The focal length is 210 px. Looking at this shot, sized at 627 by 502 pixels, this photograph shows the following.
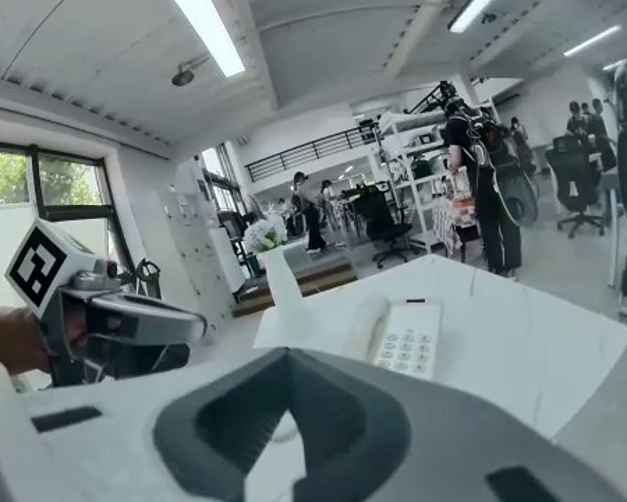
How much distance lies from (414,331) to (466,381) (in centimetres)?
11.9

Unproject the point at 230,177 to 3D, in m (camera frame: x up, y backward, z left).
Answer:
(1.549, -4.075, 1.727)

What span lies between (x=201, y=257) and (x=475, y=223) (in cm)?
303.1

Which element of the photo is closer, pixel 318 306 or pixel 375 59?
pixel 318 306

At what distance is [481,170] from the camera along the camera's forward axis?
51.48 inches

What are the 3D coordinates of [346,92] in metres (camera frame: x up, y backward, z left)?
(2.439, -2.806, -0.552)

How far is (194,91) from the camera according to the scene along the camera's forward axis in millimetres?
1868

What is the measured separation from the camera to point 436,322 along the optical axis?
13.45 inches

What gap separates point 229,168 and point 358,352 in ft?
14.887

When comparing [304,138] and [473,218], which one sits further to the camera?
[304,138]

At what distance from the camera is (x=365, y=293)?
0.682m

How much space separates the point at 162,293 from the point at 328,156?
3686 millimetres

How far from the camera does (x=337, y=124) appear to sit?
3.844 meters

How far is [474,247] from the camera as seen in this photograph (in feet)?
7.658

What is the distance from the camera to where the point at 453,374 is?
0.279 m

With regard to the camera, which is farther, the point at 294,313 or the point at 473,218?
the point at 473,218

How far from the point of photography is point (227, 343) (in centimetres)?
212.3

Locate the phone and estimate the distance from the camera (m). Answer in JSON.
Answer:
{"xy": [403, 339], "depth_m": 0.346}
